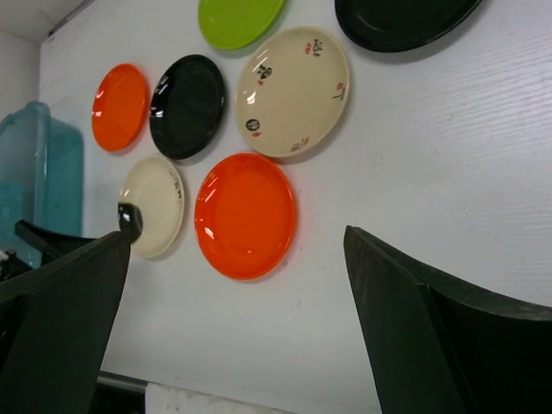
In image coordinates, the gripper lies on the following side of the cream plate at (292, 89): left.
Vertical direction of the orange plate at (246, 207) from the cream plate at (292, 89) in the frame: down
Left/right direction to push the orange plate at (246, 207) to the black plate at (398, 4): right.
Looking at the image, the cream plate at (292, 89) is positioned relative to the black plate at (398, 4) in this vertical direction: down.
